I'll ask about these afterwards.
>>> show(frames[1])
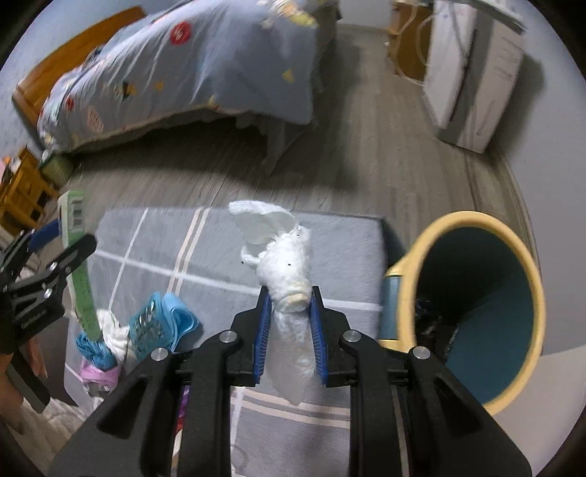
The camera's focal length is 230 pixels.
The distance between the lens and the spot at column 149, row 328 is 22 centimeters.
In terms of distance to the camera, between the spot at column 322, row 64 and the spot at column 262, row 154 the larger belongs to the spot at column 322, row 64.
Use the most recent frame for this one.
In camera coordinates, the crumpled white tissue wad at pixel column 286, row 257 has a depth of 11 centimeters.
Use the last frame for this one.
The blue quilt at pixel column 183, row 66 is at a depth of 41 centimeters.
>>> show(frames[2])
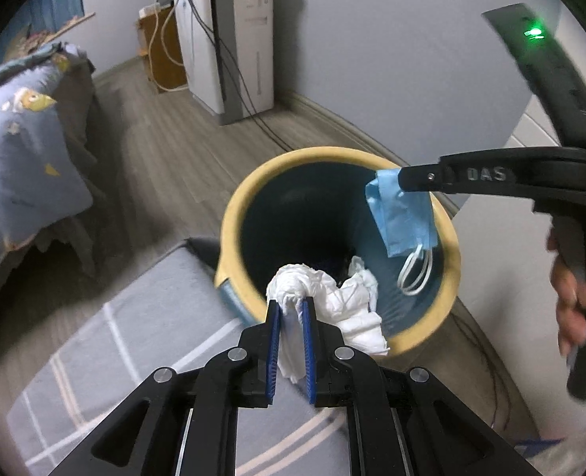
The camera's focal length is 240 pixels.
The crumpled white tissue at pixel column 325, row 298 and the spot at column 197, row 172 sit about 65 centimeters from each other.
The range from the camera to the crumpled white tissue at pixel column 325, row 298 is 13 centimeters.
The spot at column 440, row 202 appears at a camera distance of 54 centimeters.
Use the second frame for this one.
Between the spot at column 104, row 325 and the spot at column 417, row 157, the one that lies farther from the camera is the spot at column 417, row 157.
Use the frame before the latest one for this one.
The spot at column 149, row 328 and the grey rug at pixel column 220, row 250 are 14 centimeters apart.
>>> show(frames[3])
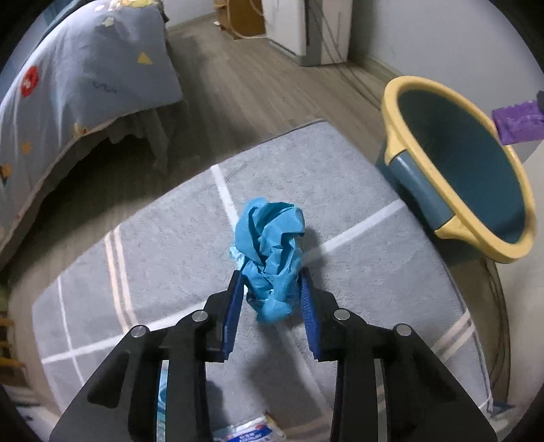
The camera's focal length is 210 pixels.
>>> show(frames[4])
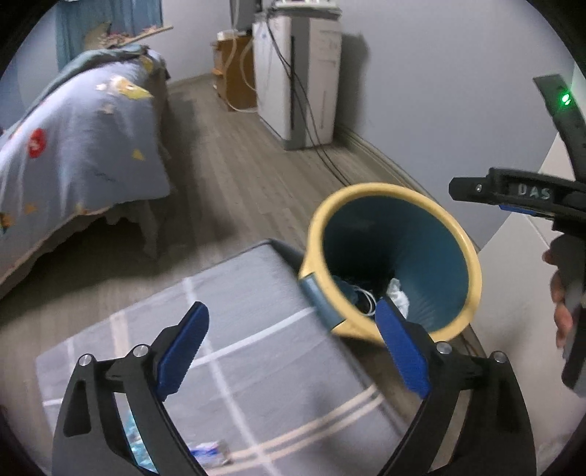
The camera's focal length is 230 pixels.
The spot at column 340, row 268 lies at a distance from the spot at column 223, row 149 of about 77 centimeters.
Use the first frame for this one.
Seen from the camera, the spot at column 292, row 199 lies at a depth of 59 centimeters.
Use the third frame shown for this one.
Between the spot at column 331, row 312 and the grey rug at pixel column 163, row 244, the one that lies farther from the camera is the grey rug at pixel column 163, row 244.
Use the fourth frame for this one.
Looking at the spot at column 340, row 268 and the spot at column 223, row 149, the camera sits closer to the spot at column 340, row 268.
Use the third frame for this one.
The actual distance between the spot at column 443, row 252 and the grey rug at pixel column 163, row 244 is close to 24 centimeters.
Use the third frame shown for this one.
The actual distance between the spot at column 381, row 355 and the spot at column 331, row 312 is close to 3 centimeters.
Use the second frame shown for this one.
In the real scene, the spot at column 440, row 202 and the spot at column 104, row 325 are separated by 72 centimeters, point to point.
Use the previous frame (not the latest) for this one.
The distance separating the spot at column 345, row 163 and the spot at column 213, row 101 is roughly 62 centimeters.
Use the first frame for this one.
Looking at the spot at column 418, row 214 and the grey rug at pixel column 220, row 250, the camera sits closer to the grey rug at pixel column 220, row 250.
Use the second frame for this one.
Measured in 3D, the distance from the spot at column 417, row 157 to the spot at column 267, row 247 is 47 centimeters.
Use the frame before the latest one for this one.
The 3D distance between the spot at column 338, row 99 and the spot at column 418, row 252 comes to 60 centimeters.
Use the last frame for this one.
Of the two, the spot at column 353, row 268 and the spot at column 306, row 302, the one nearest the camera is the spot at column 306, row 302.
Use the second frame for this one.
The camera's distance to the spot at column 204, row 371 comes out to 6 centimeters.
